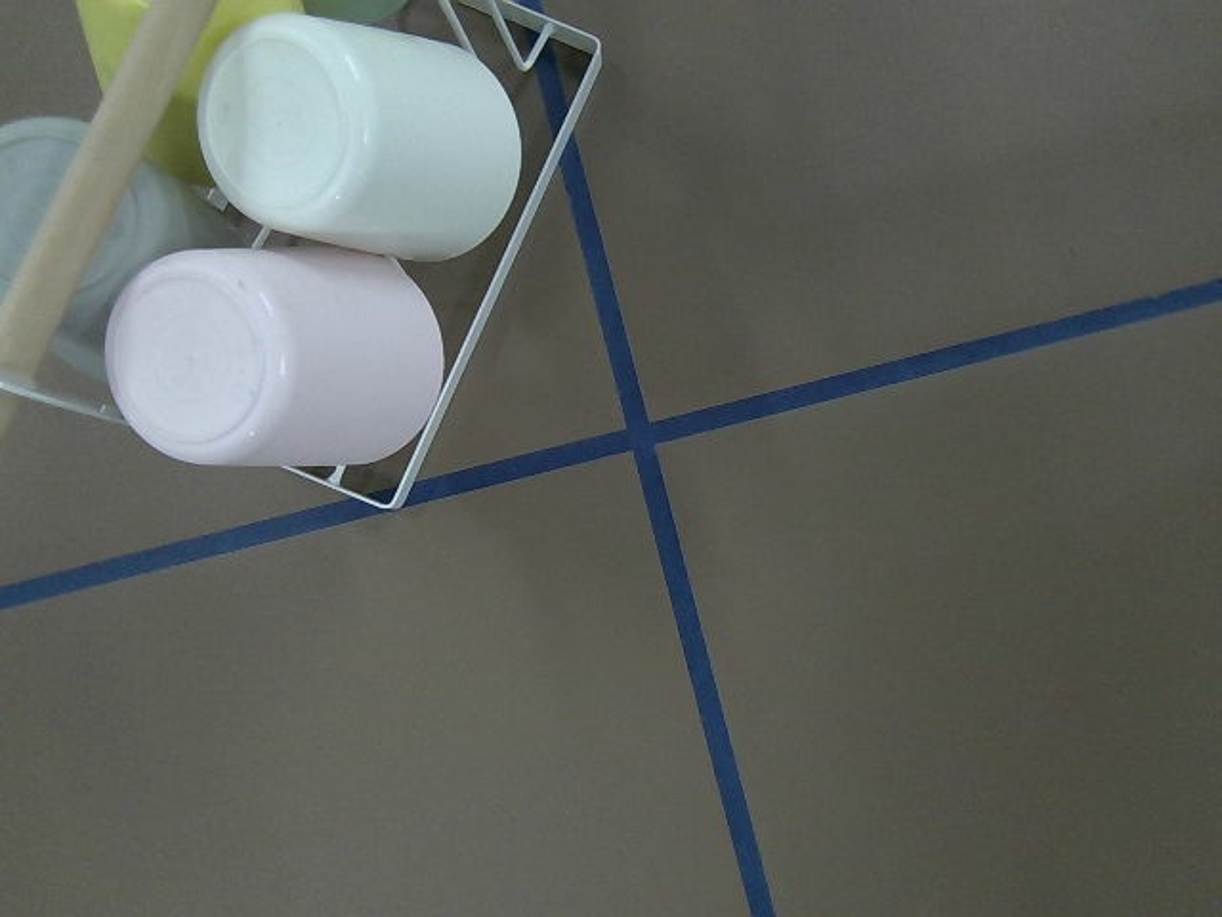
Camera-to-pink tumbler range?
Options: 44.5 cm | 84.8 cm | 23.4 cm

23.4 cm

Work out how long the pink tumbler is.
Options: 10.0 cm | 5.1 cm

10.0 cm

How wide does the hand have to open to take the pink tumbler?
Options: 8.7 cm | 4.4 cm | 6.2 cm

6.2 cm

